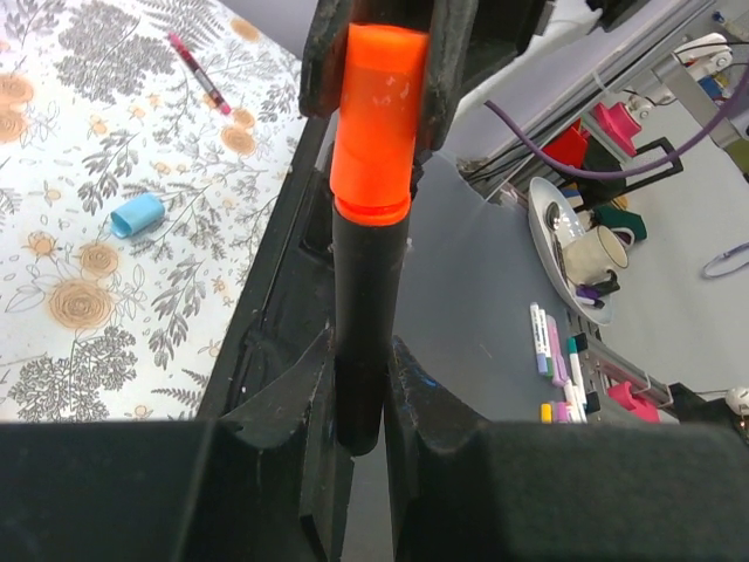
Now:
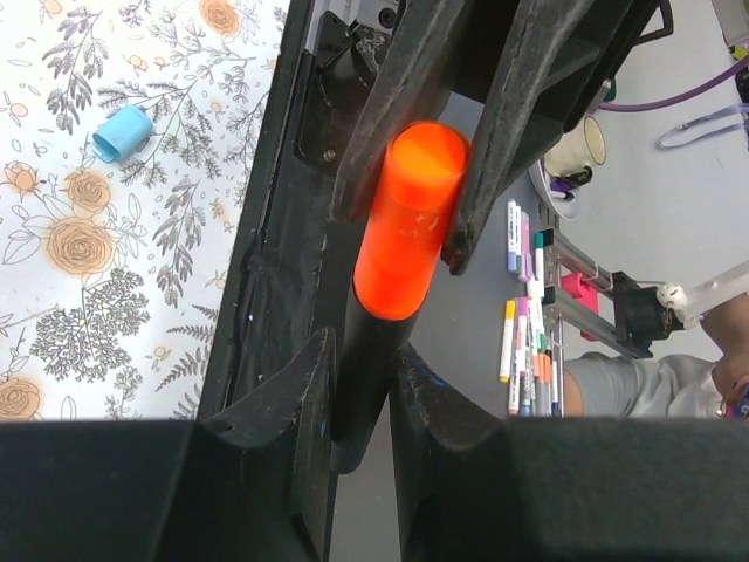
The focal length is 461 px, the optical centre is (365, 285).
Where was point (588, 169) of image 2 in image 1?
[611, 272]
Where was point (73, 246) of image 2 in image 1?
[73, 303]
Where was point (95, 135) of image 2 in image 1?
[112, 213]
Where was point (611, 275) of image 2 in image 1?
[668, 388]
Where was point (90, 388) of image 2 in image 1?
hidden
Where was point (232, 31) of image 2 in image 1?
[248, 151]
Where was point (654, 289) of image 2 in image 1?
[723, 399]
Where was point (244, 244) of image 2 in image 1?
[244, 323]
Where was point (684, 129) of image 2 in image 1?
[726, 258]
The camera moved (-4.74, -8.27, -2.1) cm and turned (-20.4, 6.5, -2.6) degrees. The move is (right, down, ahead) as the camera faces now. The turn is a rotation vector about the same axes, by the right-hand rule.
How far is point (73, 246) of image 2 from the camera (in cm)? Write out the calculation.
Same point in image 1: (73, 303)
Lens distortion: small
Corrected for the turn = (73, 303) rotated by (20.4, -6.5, 2.6) degrees = (-24, 110)
Parallax in y = 110 − 246 = -136 px
Pixels from centre = 110 − 285 = -175 px
Depth = (focal length × move down − pixels from centre × move ahead) / parallax = (461 × (-8.27) − (-175) × (-2.1)) / (-136) = (-3812.47 − 367.5) / (-136) = -4179.97 / (-136) = 30.7 cm
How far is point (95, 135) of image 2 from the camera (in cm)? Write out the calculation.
Same point in image 1: (112, 213)
Lens distortion: small
Corrected for the turn = (112, 213) rotated by (20.4, -6.5, 2.6) degrees = (3, -4)
Parallax in y = -4 − 135 = -139 px
Pixels from centre = -4 − 285 = -289 px
Depth = (focal length × move down − pixels from centre × move ahead) / parallax = (461 × (-8.27) − (-289) × (-2.1)) / (-139) = (-3812.47 − 606.9) / (-139) = -4419.37 / (-139) = 31.8 cm
